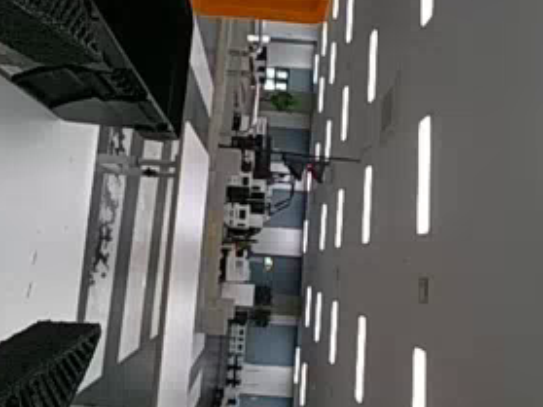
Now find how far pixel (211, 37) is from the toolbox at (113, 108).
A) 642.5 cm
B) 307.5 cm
A
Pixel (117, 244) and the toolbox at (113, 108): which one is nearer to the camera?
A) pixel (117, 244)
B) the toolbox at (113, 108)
B
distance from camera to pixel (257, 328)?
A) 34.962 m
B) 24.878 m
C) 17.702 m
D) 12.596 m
D
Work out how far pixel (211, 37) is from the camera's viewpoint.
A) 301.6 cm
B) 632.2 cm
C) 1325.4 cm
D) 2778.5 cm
B
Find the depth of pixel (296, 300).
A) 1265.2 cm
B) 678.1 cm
A
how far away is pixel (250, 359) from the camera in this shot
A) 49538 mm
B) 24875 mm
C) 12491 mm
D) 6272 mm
C
